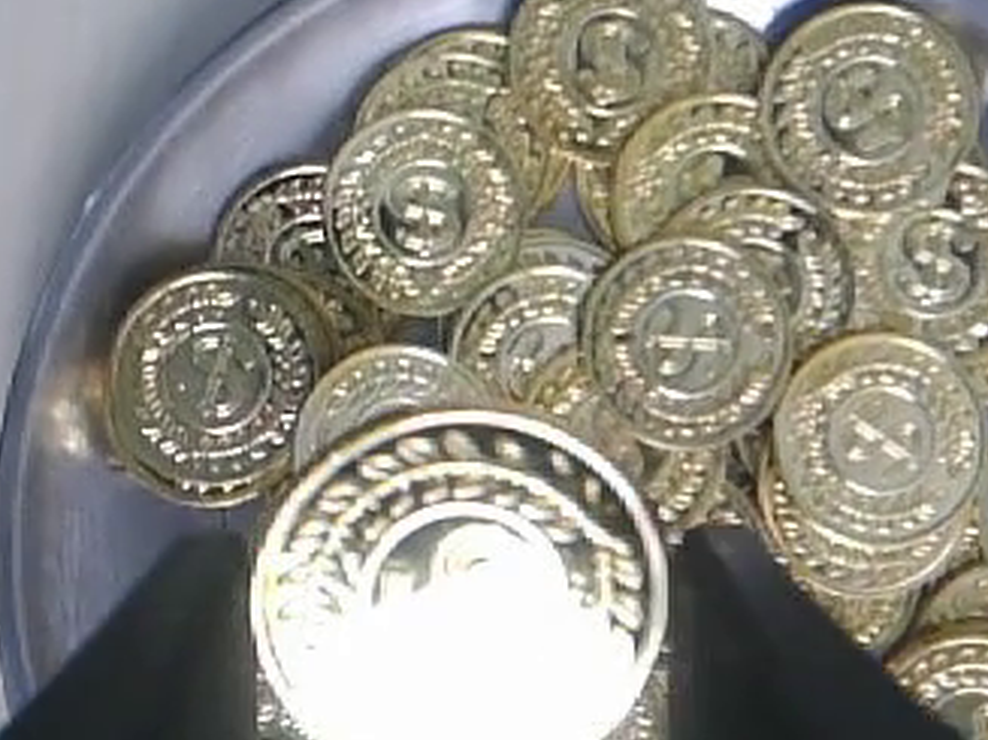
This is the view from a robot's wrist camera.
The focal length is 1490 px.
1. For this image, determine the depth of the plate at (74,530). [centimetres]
24.3
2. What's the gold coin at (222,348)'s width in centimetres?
3.1
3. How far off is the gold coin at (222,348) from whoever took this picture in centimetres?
24.1
